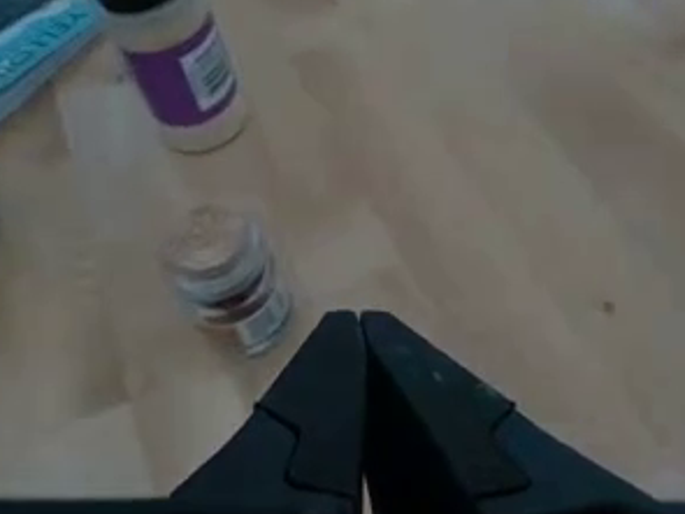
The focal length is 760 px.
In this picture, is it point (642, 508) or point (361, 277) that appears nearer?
point (642, 508)

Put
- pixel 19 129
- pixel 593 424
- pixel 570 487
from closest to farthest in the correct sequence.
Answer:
pixel 570 487
pixel 593 424
pixel 19 129

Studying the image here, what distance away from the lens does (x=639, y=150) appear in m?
0.34

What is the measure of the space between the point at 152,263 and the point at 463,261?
141mm

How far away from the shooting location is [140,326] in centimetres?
32.9

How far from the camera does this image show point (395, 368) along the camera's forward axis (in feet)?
0.28

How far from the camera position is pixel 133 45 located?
32.5 cm

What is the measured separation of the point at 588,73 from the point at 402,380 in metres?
0.32

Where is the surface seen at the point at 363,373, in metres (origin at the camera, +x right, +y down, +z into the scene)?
(0.002, 0.013, 0.084)

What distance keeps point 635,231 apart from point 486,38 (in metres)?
0.14

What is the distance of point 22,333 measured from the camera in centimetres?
33.7

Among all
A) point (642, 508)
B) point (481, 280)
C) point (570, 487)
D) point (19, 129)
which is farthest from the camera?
point (19, 129)

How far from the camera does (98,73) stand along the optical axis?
0.43m

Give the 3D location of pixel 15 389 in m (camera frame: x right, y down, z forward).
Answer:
(-0.143, 0.058, 0.321)

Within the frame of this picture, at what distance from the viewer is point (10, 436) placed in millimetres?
309

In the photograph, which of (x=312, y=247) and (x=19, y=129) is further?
(x=19, y=129)

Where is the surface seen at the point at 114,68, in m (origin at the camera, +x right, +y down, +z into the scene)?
(-0.135, -0.111, 0.431)

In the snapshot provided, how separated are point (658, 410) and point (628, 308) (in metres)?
0.04

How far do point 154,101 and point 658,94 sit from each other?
23.6 cm

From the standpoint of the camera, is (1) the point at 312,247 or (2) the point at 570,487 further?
(1) the point at 312,247

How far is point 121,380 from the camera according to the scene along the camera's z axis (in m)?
0.32

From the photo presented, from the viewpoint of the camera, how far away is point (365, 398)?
79 millimetres

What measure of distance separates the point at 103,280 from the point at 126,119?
0.10m
